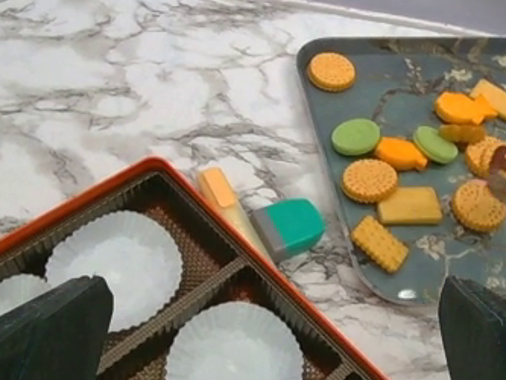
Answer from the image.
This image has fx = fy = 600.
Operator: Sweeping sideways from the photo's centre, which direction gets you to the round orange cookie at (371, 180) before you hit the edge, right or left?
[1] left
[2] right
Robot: 2
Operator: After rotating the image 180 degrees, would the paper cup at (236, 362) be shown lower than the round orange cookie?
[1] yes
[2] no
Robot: 2
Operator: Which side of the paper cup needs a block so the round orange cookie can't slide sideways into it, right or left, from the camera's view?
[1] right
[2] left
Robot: 1
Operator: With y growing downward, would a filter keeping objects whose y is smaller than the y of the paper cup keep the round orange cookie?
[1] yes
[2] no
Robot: 1
